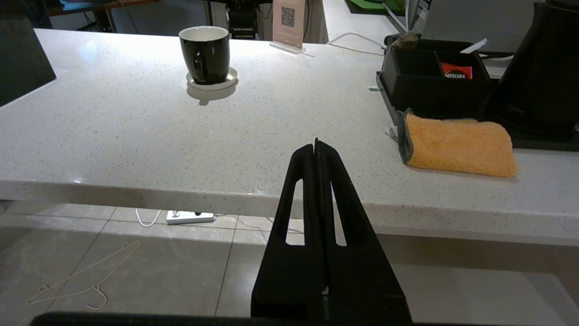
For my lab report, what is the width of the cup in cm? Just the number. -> 8.2
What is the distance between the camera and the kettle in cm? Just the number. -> 44.5
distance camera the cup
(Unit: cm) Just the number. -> 51.4
